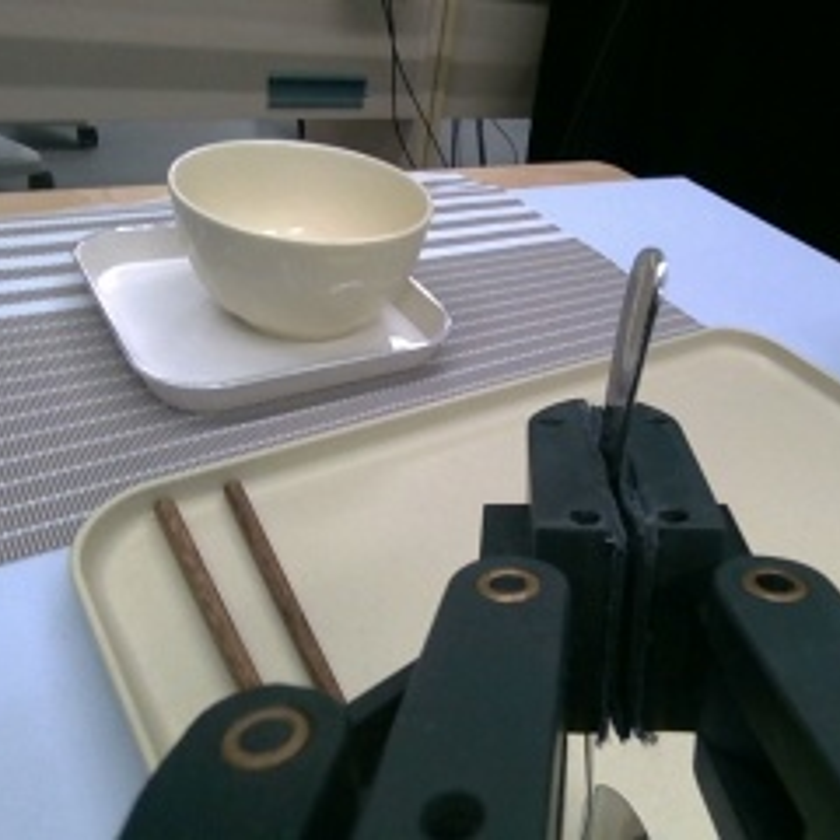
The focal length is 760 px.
### Would a 4.9 centimeters slot accommodate the bowl at <302, 218> widthwise?
No.

### Compare the depth of the thin brown chopstick at <257, 540> and the bowl at <302, 218>. Which is farther? Reply in plain English.
The bowl sits farther back.

### Could you tell me how far apart the thin brown chopstick at <257, 540> and the bowl at <302, 218> really are (cm)? No need to be exact. Reply in plain English.
Roughly 21 centimeters.

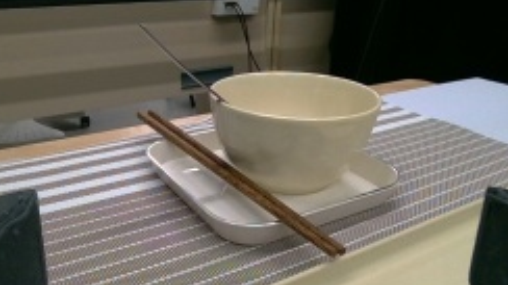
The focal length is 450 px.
### Compare the depth of the bowl at <300, 144> and the spoon at <148, 34>. Which is farther? Reply in plain English.
The spoon sits farther back.

### Could you tell me how far apart the spoon at <148, 34> and the bowl at <300, 144> really are (cm)? No need to be exact. Reply in plain English.
Roughly 124 centimeters.

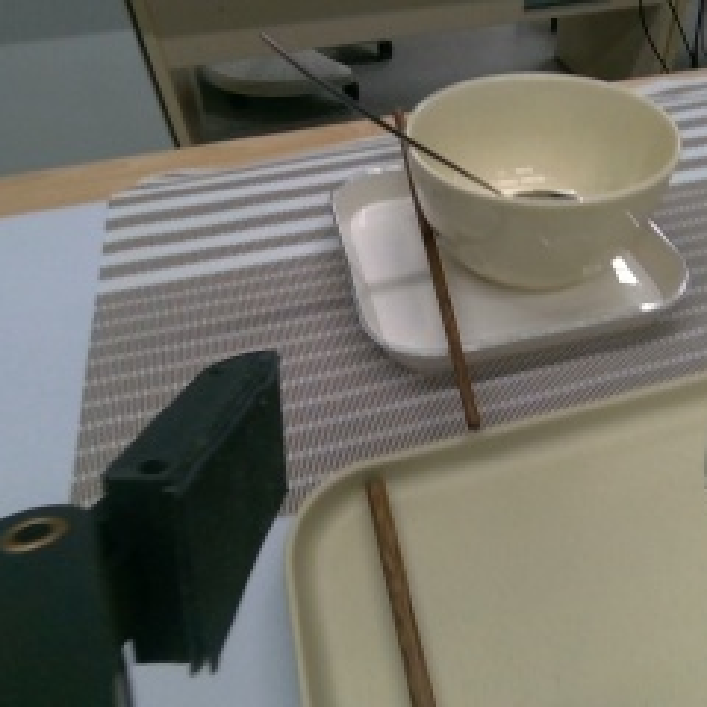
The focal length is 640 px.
### Compare the depth of the bowl at <546, 131> and the wooden chopstick at <475, 419>. Which is farther? Reply in plain English.
The bowl sits farther back.

### Could you tell me how far apart the wooden chopstick at <475, 419> and the bowl at <546, 131> really are (cm)? No need to be exact. Reply in plain English.
Roughly 18 centimeters.

